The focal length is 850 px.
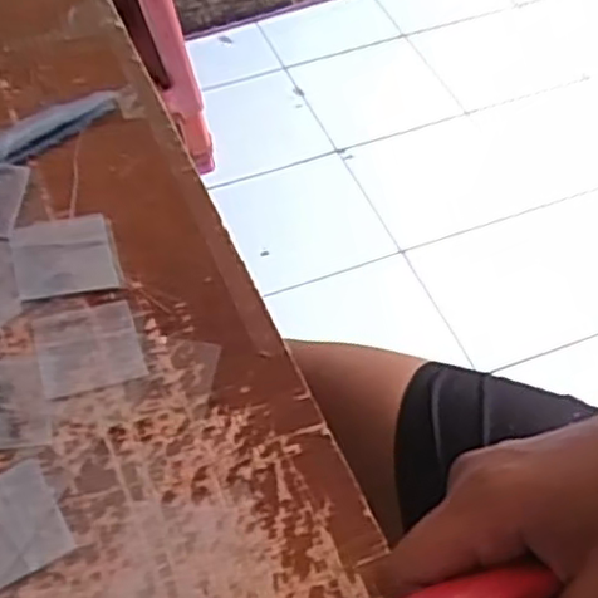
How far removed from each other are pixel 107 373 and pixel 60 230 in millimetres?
91

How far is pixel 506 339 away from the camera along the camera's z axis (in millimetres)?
1750

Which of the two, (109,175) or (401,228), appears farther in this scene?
(401,228)

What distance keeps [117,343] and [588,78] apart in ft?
5.447

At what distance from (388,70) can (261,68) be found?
0.960 ft

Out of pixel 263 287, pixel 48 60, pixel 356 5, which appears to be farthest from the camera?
pixel 356 5

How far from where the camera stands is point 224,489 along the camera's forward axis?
34.7cm

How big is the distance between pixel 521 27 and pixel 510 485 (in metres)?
1.928

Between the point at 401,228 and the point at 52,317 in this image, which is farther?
the point at 401,228

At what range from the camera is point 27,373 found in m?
0.378

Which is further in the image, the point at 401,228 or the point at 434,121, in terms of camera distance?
the point at 434,121

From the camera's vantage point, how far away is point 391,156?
5.857ft

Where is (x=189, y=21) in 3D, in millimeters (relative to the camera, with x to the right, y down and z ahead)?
(-279, -701, 2187)

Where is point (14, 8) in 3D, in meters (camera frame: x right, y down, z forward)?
(-0.186, -0.189, 0.562)

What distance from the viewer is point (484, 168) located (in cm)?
173.3

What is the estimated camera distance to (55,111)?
47.7cm

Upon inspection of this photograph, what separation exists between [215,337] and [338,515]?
0.340ft

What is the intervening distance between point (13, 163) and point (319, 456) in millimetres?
233

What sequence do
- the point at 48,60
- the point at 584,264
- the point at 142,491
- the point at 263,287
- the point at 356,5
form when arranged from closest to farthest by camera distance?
the point at 142,491, the point at 48,60, the point at 263,287, the point at 584,264, the point at 356,5

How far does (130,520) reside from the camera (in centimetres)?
33.7

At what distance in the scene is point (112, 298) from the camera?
0.407m

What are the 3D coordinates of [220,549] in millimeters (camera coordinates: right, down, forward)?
(-31, 99, 330)

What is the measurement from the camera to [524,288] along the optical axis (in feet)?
5.672
